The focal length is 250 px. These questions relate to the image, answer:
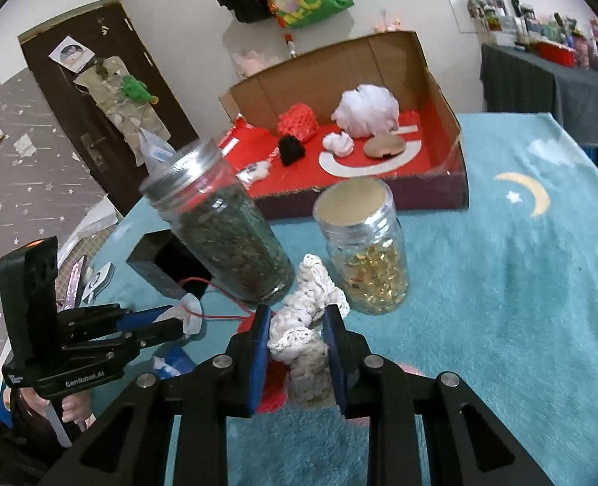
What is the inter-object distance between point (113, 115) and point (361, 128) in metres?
1.457

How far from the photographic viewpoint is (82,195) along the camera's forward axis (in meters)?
0.914

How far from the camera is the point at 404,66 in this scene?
295 mm

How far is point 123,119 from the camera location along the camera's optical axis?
1.083m

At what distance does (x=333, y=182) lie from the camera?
0.911ft

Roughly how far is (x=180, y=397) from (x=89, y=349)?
0.131 meters

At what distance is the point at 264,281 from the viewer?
183 mm

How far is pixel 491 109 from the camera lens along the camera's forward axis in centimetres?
80.9

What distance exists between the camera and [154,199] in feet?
0.422

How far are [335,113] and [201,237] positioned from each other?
27.7cm

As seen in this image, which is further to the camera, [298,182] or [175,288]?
[298,182]

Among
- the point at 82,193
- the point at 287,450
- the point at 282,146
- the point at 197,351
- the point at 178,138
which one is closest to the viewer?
the point at 287,450

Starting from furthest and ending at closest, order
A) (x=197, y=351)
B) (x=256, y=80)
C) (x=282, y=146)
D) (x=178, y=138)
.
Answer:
(x=178, y=138) > (x=256, y=80) > (x=282, y=146) > (x=197, y=351)

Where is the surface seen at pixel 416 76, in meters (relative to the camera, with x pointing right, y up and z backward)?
(0.182, 0.258, -0.300)

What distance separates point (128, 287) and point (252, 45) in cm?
134.6

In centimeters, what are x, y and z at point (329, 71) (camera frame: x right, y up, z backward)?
(5.0, 28.1, -34.6)

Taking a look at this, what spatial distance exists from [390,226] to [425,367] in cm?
8.2

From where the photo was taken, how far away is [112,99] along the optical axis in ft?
3.275

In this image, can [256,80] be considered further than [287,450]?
Yes

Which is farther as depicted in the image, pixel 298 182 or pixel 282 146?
pixel 282 146

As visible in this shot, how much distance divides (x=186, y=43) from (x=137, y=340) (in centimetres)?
170.4

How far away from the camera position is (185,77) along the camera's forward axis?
1294mm

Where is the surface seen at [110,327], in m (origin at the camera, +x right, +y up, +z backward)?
(-0.176, -0.078, -0.179)
